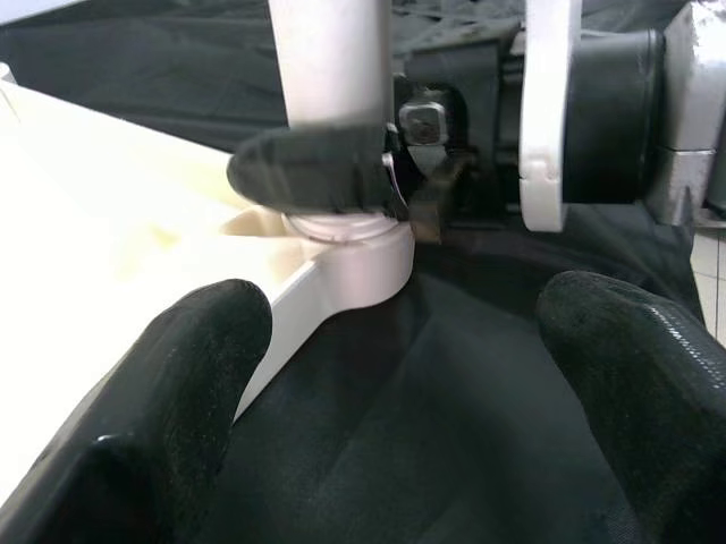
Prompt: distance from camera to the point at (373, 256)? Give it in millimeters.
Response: around 191mm

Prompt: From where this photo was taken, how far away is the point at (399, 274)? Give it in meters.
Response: around 0.211m

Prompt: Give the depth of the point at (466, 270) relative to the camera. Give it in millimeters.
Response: around 235mm

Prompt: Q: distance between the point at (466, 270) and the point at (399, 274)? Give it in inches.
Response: around 1.7in

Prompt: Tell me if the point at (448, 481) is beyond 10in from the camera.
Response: no

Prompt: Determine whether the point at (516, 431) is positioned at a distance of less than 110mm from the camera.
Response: no

